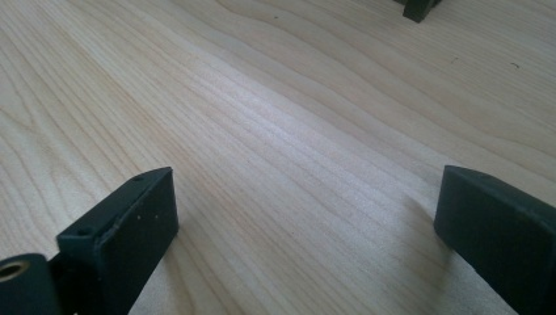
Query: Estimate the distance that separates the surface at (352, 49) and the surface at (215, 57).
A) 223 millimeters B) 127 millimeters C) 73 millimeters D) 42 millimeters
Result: C
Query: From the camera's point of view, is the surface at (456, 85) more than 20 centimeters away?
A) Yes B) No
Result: B
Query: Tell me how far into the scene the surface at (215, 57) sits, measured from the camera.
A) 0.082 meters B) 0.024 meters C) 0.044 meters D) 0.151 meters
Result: D
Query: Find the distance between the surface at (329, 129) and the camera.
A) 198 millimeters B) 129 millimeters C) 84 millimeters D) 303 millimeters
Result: B
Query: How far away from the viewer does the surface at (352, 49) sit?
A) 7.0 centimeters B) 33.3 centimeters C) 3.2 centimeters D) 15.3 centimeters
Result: D
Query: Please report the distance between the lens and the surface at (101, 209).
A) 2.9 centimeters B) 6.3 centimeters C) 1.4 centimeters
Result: B
